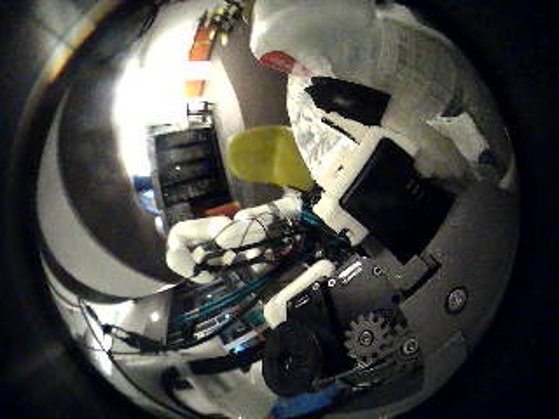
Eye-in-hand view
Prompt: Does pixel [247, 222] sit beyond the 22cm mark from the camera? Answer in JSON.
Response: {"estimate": true}

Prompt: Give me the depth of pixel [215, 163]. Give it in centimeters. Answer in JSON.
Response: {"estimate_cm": 355.8}

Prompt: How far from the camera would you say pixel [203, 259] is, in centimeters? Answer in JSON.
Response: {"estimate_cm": 28.3}

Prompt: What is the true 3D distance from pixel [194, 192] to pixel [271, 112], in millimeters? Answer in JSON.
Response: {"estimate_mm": 2936}

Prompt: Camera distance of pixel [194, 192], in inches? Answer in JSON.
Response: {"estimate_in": 130.6}

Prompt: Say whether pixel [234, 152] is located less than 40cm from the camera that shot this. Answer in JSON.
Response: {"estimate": false}

